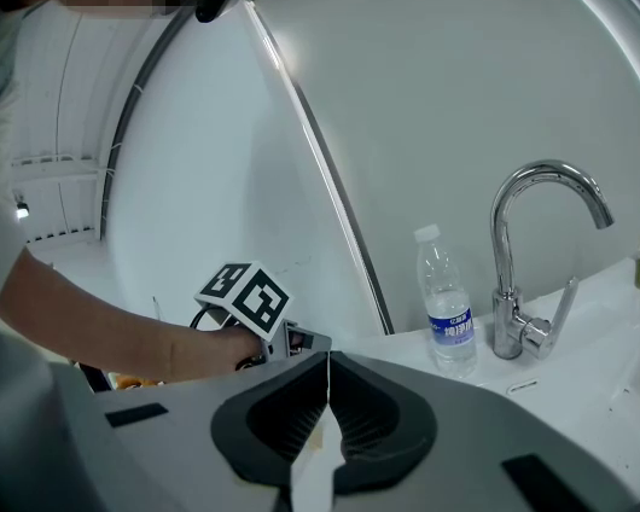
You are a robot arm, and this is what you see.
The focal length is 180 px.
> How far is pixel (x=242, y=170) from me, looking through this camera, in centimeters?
43.7 centimeters
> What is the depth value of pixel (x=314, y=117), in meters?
0.509 meters
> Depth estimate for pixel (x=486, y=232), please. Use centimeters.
36.6 centimeters
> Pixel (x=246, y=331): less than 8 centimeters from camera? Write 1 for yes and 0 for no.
0
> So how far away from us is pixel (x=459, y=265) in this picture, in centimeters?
41.1 centimeters
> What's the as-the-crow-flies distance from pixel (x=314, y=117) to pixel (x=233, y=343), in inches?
24.9 inches
